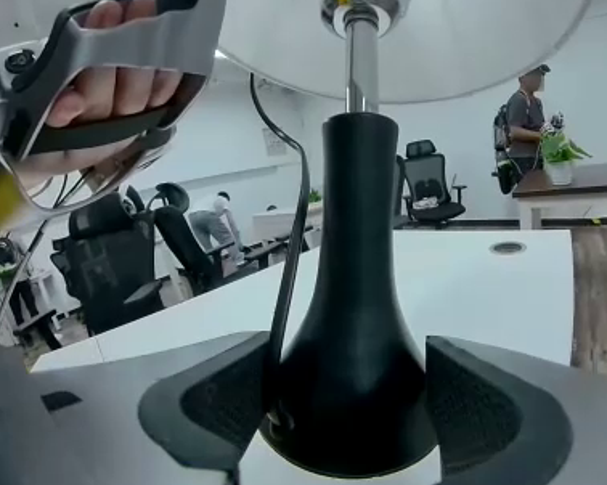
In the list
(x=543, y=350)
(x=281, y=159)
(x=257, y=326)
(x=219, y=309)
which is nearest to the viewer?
(x=543, y=350)

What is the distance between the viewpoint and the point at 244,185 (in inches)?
180.98

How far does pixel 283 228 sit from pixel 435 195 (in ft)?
5.60

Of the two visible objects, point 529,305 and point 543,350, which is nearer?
point 543,350

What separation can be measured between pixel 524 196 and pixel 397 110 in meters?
2.99

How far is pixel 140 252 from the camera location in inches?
43.89

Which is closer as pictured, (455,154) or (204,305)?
(204,305)

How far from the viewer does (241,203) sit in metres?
4.61

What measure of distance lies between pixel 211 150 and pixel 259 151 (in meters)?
0.94

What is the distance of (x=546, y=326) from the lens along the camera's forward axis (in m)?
0.17

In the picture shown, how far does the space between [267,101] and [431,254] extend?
16.748ft

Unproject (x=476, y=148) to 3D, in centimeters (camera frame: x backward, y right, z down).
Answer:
(-236.1, 207.4, -113.5)

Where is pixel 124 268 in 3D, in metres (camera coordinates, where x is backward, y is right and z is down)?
(-1.088, -0.866, 0.138)

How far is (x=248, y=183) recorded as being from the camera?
15.157 feet

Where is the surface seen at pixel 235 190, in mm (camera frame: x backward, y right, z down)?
(-4506, -1288, -955)

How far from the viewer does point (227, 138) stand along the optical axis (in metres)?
4.28

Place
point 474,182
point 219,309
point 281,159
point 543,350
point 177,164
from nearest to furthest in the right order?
1. point 543,350
2. point 219,309
3. point 474,182
4. point 177,164
5. point 281,159

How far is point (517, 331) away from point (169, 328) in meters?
0.54

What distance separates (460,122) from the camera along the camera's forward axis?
7.902 feet

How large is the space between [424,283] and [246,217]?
4.54 m

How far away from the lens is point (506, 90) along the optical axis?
1.81 metres

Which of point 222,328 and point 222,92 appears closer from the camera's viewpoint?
point 222,328

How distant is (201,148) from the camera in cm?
406.6
